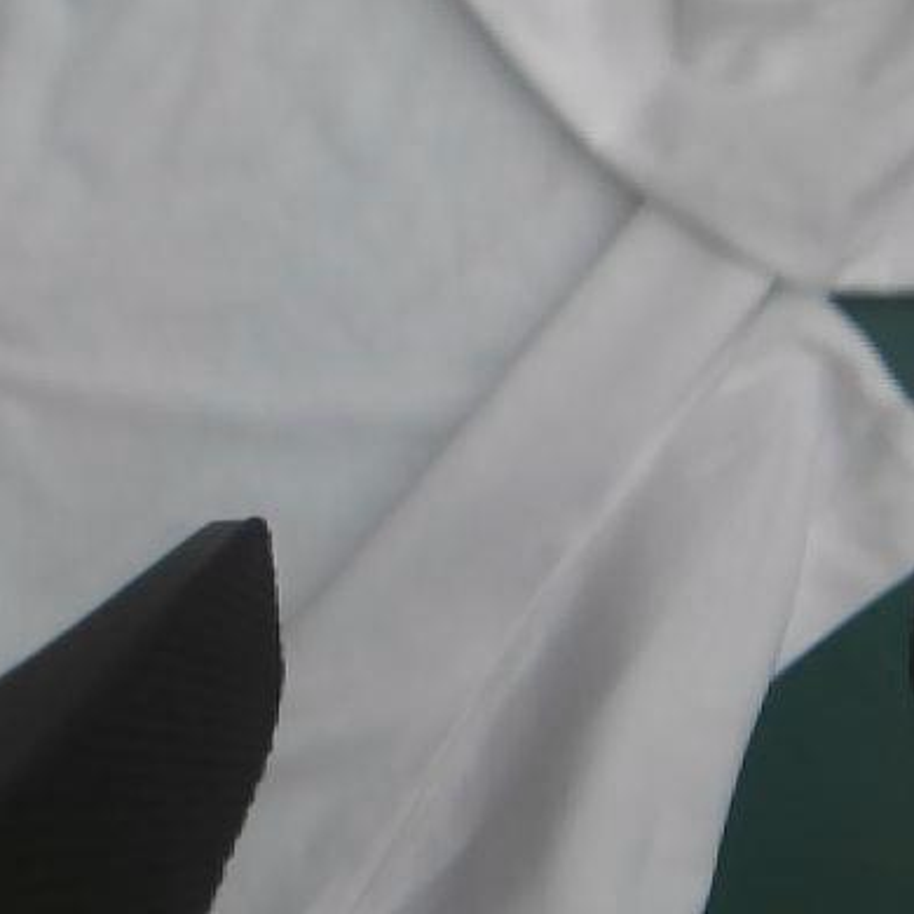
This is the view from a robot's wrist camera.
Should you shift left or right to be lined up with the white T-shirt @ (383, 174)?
left

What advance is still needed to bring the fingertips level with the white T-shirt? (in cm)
21

